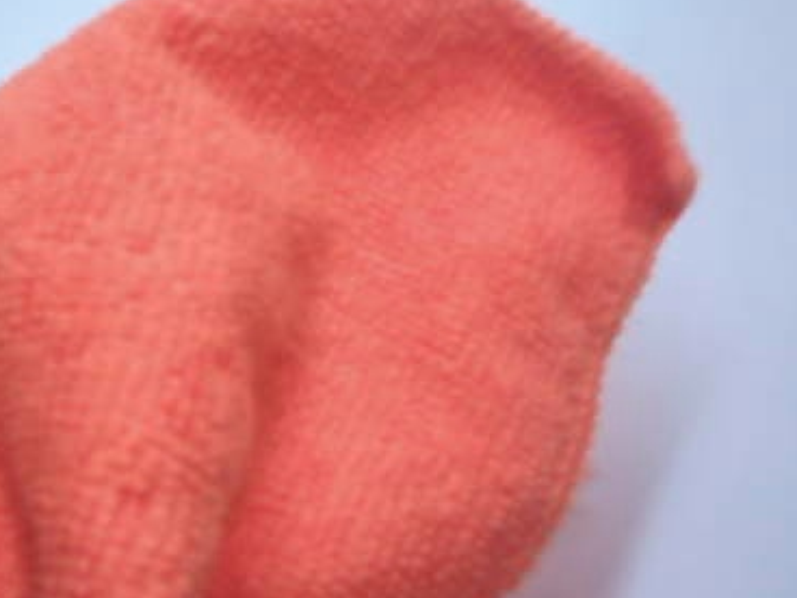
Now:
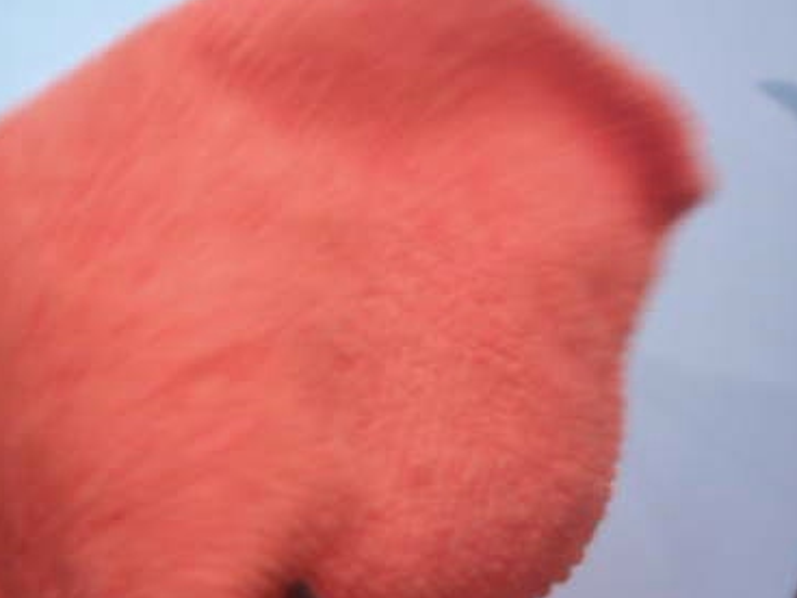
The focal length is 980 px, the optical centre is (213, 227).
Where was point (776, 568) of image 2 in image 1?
out of view
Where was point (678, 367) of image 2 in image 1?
out of view
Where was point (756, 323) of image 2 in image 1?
out of view
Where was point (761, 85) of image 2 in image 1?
out of view
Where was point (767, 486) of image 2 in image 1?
out of view
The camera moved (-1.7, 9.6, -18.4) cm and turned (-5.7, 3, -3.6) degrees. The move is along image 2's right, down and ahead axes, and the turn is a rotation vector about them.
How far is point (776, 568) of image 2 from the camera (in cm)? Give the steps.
Same point in image 1: out of view, so can't triangulate
Estimated depth ≈ 27.2 cm
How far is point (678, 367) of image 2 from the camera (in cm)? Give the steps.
Same point in image 1: out of view, so can't triangulate
Estimated depth ≈ 30.2 cm
